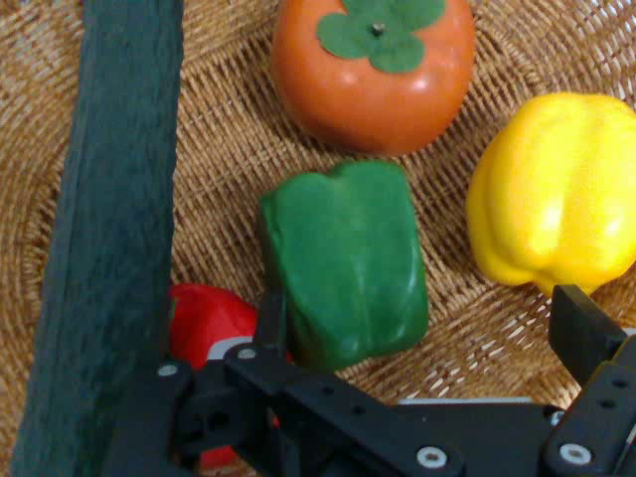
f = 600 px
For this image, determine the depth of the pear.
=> Not in view
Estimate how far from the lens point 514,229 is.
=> 24.1 cm
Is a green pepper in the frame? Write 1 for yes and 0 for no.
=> 1
